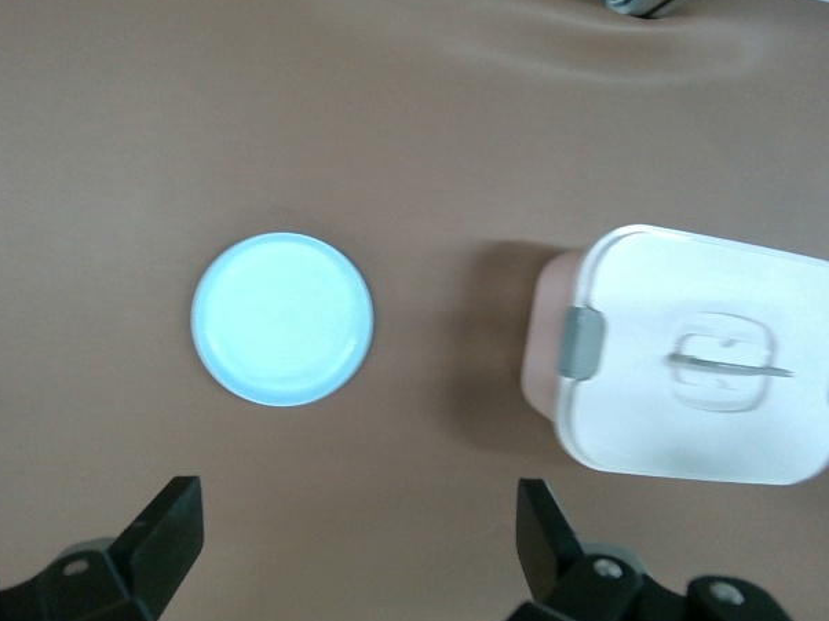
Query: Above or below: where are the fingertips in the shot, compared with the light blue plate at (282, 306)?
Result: Below.
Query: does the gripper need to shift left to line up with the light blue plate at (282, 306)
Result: Yes.
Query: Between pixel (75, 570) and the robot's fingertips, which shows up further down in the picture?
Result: Pixel (75, 570).
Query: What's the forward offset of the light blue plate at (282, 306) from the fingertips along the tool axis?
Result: About 41.7 centimetres.
